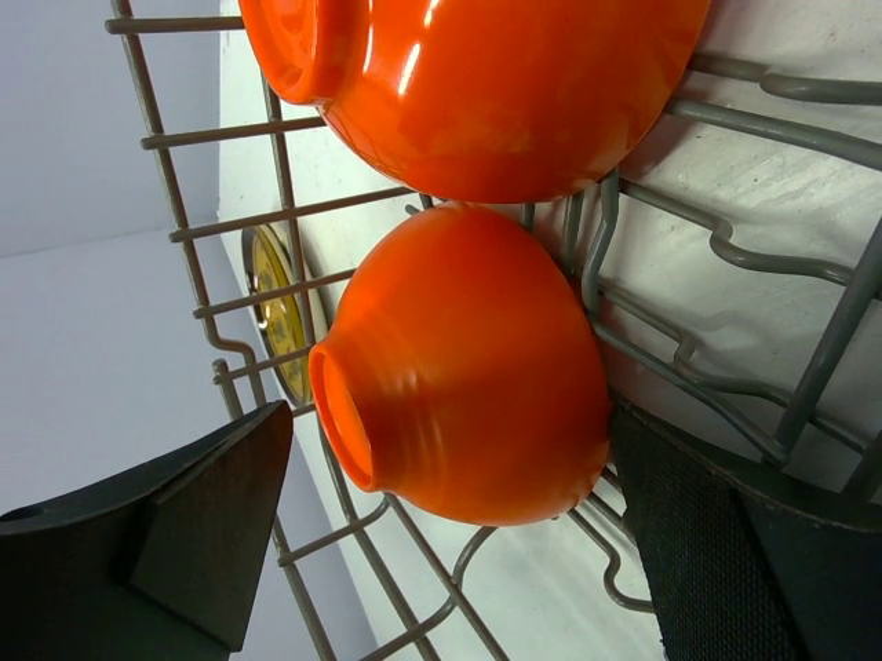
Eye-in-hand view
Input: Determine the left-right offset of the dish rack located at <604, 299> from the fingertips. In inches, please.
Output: 1.7 inches right
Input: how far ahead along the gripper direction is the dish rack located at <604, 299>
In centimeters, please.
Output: 2.1 centimeters
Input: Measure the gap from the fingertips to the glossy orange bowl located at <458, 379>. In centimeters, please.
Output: 1.8 centimeters
